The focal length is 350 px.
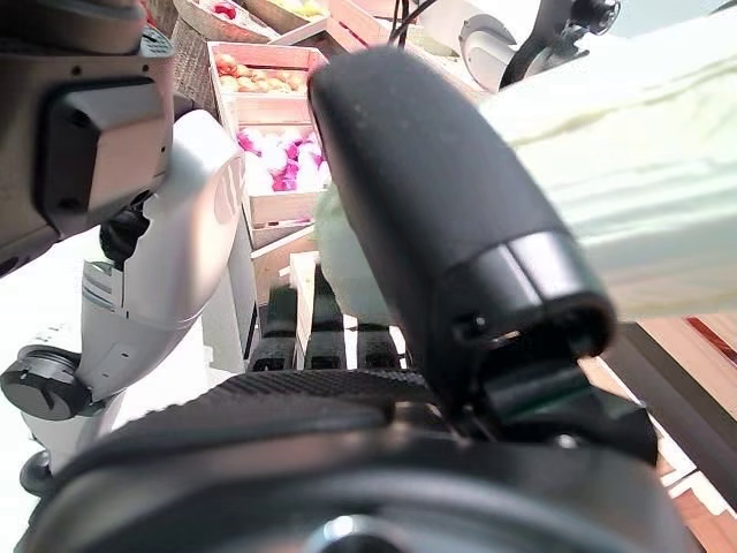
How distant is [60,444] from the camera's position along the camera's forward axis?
42.9 centimetres

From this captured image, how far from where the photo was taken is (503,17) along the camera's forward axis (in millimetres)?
240

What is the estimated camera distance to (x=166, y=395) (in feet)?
2.00

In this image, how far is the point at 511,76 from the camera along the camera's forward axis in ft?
0.77

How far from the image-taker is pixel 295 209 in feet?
2.01

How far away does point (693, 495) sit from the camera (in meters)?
0.33

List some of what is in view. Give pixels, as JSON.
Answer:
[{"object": "pale stalk", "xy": [646, 207]}]

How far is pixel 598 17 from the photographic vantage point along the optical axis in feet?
0.64

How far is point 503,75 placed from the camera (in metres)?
0.24

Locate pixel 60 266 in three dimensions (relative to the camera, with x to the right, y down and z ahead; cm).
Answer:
(-59.0, -0.8, 68.2)
